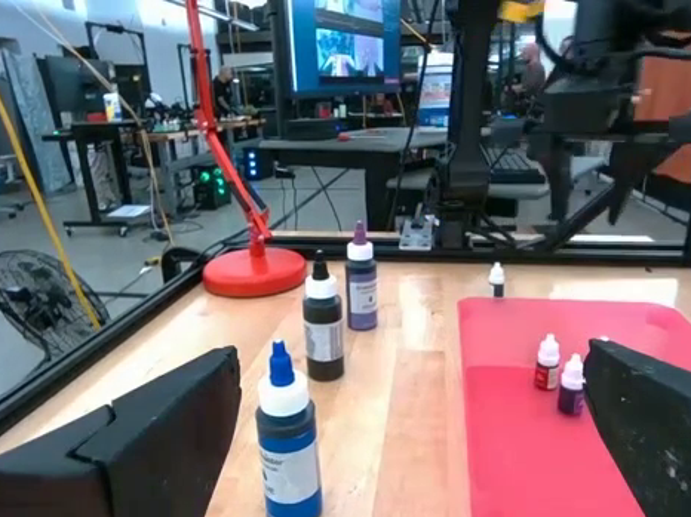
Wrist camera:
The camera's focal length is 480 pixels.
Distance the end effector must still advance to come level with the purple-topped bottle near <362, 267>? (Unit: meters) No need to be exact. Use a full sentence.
Counting only the direction the gripper points, the purple-topped bottle near <362, 267> is ahead of the jaw tips by 0.39 m.
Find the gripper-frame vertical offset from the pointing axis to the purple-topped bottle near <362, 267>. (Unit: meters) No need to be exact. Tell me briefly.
It's 0.12 m down.
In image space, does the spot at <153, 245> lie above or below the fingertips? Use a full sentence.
The spot at <153, 245> appears above the fingertips in the picture.
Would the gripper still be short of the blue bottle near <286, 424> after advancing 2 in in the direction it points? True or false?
true
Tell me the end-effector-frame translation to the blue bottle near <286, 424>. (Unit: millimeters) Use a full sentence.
Go 54 mm to the left, 116 mm down and 125 mm forward.
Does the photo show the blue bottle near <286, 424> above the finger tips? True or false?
False.
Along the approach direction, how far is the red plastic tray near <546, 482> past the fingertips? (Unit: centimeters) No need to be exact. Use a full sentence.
The fingertips would come level with the red plastic tray near <546, 482> after a forward move of 16 cm.
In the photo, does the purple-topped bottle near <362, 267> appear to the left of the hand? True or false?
true
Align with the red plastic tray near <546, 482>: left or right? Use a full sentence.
Relative to the gripper, the red plastic tray near <546, 482> is on the right.
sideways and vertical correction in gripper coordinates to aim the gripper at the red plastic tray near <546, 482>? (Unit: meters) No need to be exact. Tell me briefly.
Go 0.11 m to the right and 0.19 m down.
